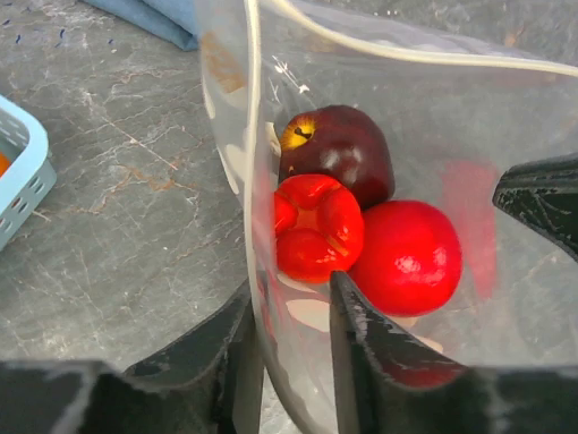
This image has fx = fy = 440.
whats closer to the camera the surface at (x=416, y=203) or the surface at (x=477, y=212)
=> the surface at (x=416, y=203)
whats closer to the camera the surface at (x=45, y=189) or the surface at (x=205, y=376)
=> the surface at (x=205, y=376)
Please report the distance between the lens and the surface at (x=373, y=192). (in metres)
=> about 0.279 m
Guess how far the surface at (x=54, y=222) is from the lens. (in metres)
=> about 0.291 m
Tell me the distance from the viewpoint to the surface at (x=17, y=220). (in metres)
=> about 0.270 m
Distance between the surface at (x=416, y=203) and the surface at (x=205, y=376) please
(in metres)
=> about 0.238 m
